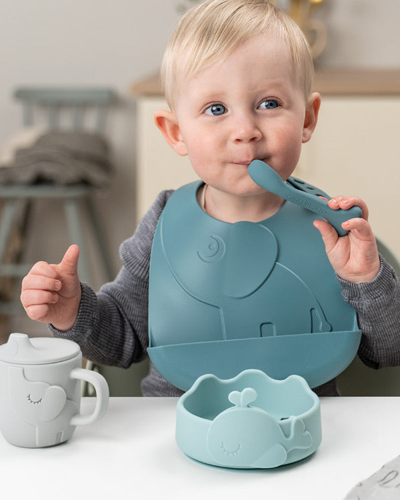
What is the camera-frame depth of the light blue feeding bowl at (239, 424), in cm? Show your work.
Edges: (175, 418), (321, 418)
True span parallel to the image plane ≈ 12.4 cm
Apparent span = 321 - 175 = 146 px
Focal length ≈ 1180 px
Distance from the camera = focal length × true span / apparent span = 1180 × 12.4 / 146 = 100.2 cm
